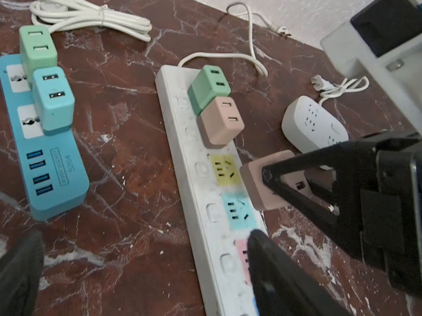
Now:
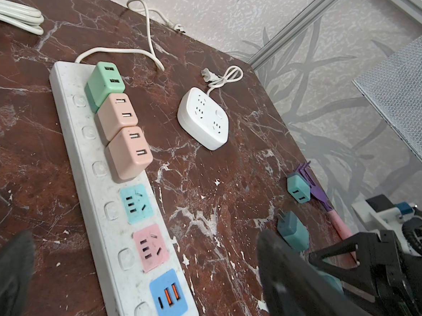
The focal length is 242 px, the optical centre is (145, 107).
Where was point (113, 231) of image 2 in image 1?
[215, 234]
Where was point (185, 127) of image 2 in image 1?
[291, 139]
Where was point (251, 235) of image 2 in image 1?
[380, 282]
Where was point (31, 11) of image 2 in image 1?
[142, 20]
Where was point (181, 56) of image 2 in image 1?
[285, 61]
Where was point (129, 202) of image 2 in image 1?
[231, 208]
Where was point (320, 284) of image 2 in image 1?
on the gripper
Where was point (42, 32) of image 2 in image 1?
[150, 39]
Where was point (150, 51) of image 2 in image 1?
[251, 55]
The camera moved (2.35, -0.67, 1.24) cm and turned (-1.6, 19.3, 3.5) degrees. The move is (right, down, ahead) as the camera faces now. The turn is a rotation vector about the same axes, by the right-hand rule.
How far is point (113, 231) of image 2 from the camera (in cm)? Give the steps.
In image 1: (215, 234)
Lens distortion: small, but non-square pixels can throw off triangulation
Depth ≈ 23.1 cm
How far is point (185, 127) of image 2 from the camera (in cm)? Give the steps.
In image 1: (291, 139)
Lens distortion: small
Without the rotation = (291, 139) rotated by (1.6, -19.3, -3.5) degrees = (197, 123)
Disparity in x = 197 - 185 = 12 px
Pixels from centre = 197 - 145 = 52 px
Depth = (focal length · move right - pixels from centre · move ahead) / disparity = (242 · 2.35 - 52 · 1.24) / 12 = (568.7 - 64.48) / 12 = 504.22 / 12 = 42.0 cm
